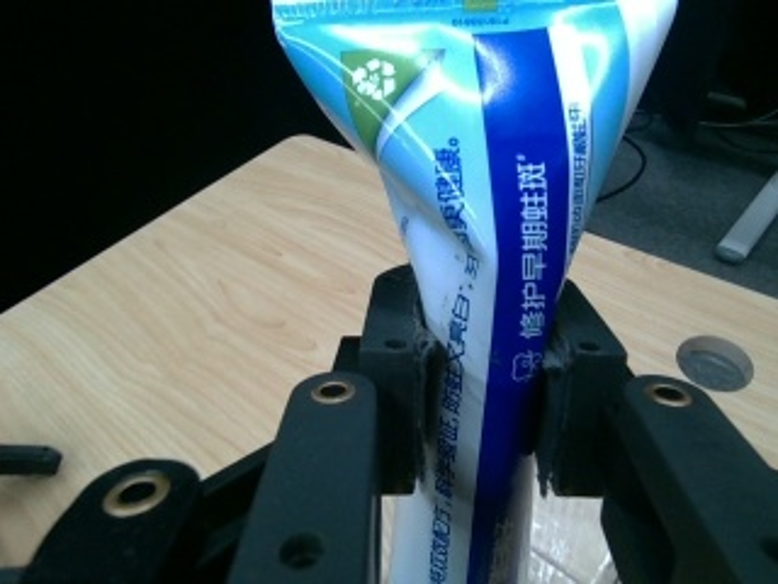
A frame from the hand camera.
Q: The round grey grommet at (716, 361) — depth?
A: The camera is 37.8 centimetres from the round grey grommet at (716, 361).
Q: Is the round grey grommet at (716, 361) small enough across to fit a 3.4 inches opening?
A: Yes
